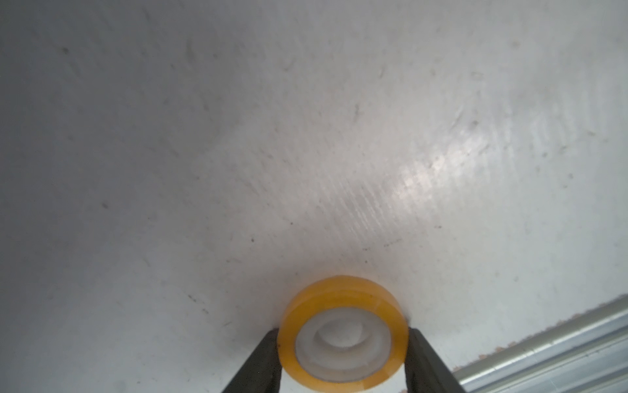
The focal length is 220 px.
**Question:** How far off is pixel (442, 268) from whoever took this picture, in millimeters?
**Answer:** 85 millimeters

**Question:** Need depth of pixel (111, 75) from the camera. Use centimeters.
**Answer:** 6.0 centimeters

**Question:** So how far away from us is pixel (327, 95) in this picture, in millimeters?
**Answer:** 62 millimeters

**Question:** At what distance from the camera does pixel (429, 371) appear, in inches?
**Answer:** 2.7 inches

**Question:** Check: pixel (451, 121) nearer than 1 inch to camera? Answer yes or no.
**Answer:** no

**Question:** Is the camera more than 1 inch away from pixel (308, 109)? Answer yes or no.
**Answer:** yes

